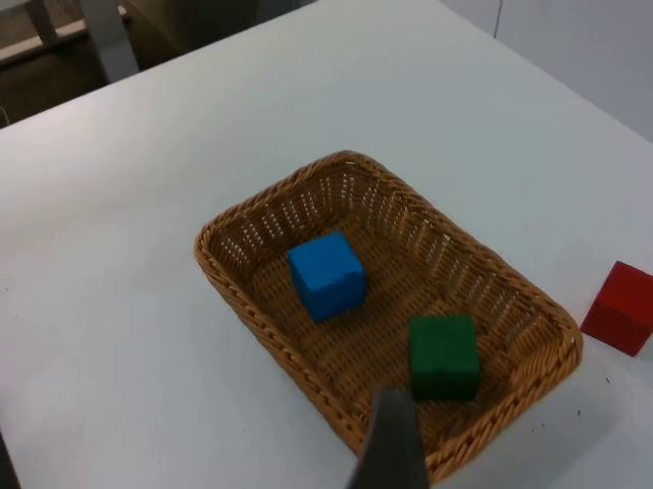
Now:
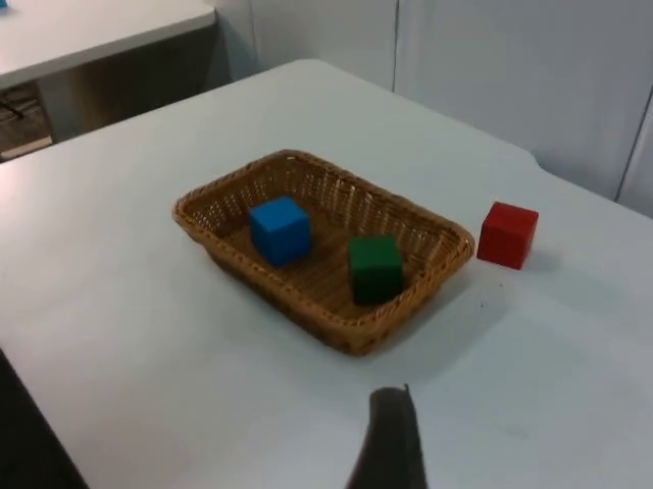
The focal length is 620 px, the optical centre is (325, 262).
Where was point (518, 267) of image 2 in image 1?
[633, 353]
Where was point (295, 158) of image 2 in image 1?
[355, 164]
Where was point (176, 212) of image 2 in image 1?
[198, 248]
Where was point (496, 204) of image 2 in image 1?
[618, 265]
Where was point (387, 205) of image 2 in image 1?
[468, 257]
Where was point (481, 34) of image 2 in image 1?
out of view
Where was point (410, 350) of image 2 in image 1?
[477, 475]
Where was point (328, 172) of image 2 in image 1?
[395, 193]
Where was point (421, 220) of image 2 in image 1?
[513, 289]
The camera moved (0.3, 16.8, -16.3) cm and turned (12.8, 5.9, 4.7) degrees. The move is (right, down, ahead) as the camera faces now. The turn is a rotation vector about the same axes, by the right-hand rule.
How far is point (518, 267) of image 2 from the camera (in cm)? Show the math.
Same point in image 1: (633, 353)
Lens distortion: small
With the camera's turn undone = (633, 353) rotated by (-12.8, -5.9, -4.7) degrees = (583, 470)
Parallax in y = 470 - 267 = 203 px
Pixels from centre = 470 - 262 = 208 px
Depth = (focal length · move down - pixels from centre · move ahead) / parallax = (620 · 16.8 - 208 · (-16.3)) / 203 = (10416 - (-3390.4)) / 203 = 13806.4 / 203 = 68.0 cm
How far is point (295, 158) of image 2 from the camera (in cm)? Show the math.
Same point in image 1: (355, 164)
Lens distortion: small
With the camera's turn undone = (355, 164) rotated by (-12.8, -5.9, -4.7) degrees = (289, 304)
Parallax in y = 304 - 158 = 146 px
Pixels from centre = 304 - 262 = 42 px
Depth = (focal length · move down - pixels from centre · move ahead) / parallax = (620 · 16.8 - 42 · (-16.3)) / 146 = (10416 - (-684.6)) / 146 = 11100.6 / 146 = 76.0 cm
